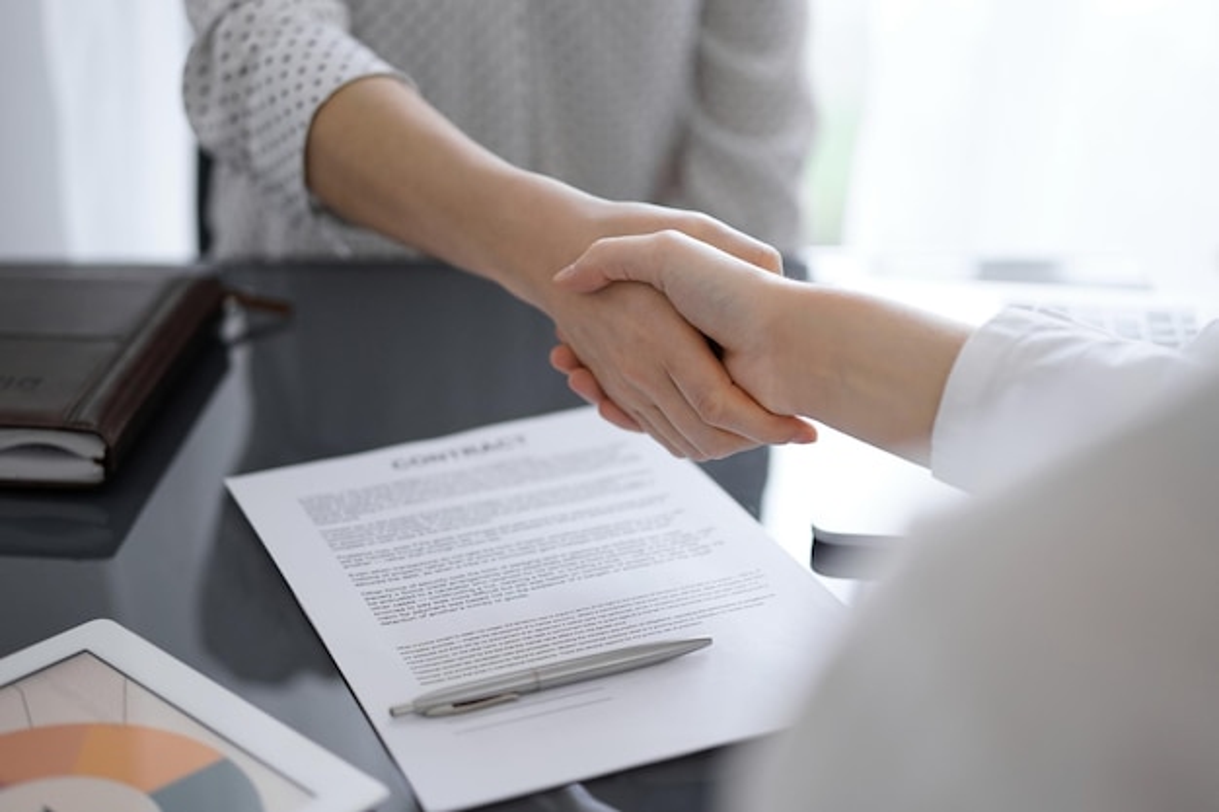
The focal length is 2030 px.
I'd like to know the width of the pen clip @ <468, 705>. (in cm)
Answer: 0.4
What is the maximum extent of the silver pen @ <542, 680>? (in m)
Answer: 0.139
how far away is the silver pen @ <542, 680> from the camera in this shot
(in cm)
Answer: 86.0
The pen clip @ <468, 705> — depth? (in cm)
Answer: 85.1
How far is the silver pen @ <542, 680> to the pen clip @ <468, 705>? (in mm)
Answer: 33
